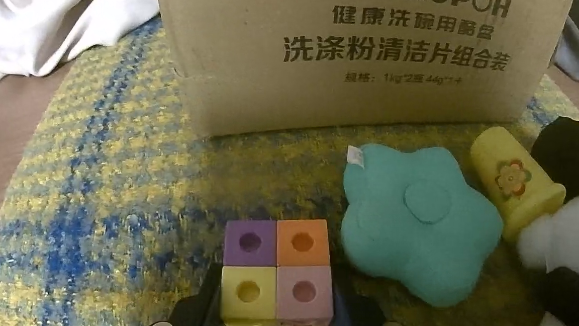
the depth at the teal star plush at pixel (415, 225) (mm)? About 113 millimetres
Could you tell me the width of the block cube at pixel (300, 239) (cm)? About 1.9 centimetres
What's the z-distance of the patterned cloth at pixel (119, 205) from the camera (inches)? About 6.1 inches
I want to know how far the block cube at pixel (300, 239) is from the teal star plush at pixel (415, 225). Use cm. About 4.6 centimetres
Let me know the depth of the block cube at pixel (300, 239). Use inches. About 4.7 inches
